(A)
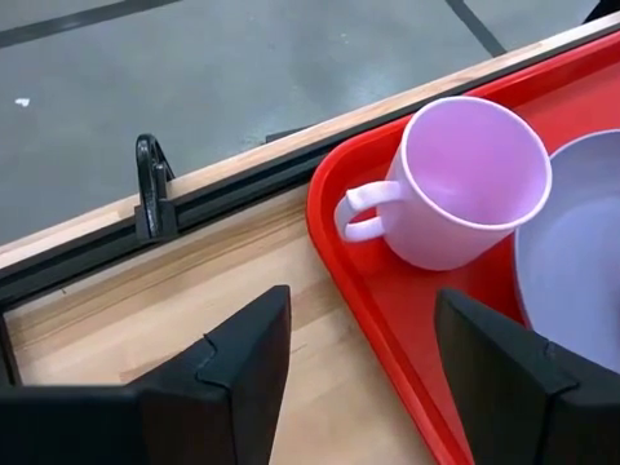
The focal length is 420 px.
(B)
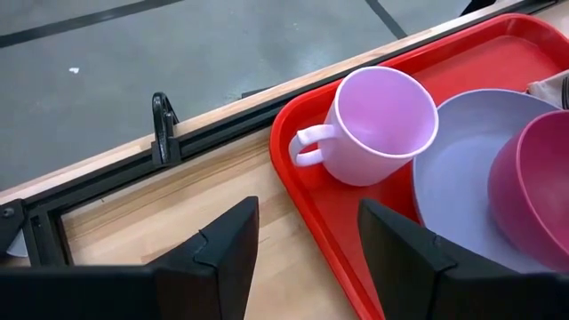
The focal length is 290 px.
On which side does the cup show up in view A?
right
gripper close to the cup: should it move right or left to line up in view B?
right
